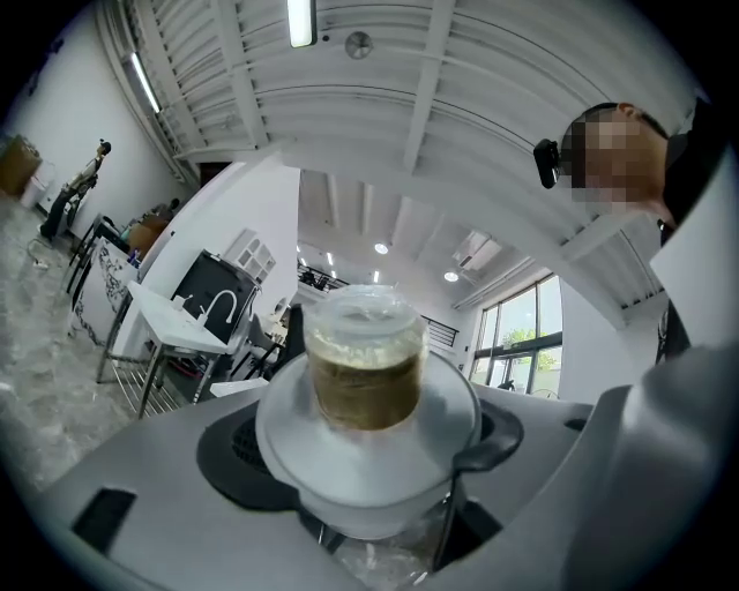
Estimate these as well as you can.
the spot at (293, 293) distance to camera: 506.1 cm
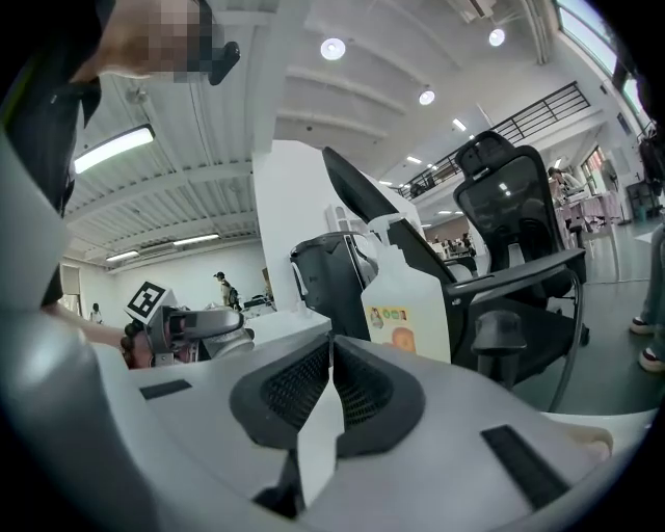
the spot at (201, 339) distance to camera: 15.5 cm
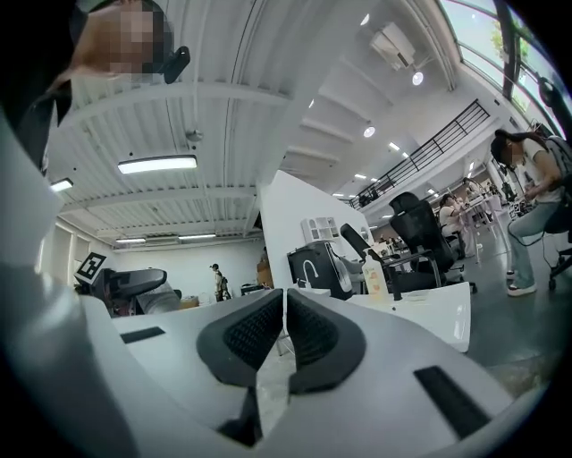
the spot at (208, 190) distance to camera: 239.4 cm
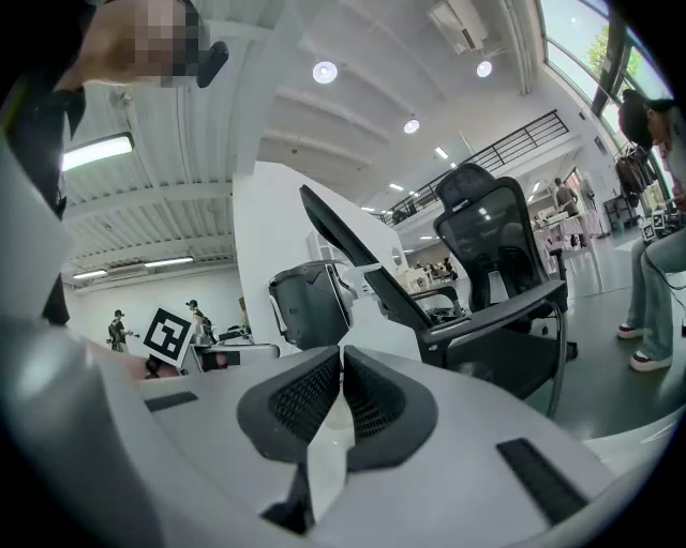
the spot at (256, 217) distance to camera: 158.8 cm
